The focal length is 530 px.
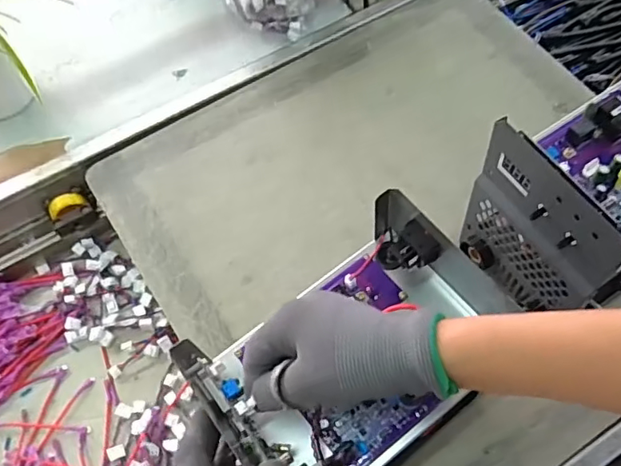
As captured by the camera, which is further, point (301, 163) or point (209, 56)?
point (209, 56)

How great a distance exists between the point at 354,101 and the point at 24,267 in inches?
18.37

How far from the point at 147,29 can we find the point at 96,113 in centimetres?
15.8

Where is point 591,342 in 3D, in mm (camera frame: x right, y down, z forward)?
(153, 59, 270)

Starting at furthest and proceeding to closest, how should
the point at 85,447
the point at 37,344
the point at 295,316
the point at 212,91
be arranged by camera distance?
1. the point at 212,91
2. the point at 37,344
3. the point at 85,447
4. the point at 295,316

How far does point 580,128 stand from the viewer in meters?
0.47

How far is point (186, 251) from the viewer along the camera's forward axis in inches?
25.20

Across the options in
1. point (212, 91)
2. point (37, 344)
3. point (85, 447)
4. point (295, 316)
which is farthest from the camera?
point (212, 91)

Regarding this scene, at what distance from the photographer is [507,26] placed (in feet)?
2.47

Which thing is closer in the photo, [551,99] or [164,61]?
[551,99]

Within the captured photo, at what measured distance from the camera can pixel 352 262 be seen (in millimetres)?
451

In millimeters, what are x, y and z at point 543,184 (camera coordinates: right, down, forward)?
(187, -37, 420)

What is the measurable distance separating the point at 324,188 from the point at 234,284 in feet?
0.51

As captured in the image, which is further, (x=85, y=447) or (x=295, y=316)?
(x=85, y=447)

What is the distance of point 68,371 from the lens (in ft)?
2.15

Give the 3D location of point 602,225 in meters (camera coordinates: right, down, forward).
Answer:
(0.213, -0.005, 0.375)

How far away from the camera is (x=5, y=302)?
678mm

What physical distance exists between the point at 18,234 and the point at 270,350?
20.77 inches

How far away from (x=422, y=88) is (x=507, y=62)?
0.12 metres

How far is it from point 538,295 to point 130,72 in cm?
61.7

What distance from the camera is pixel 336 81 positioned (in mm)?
741

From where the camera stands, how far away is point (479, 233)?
0.53 metres

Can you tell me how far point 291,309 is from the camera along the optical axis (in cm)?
33.5
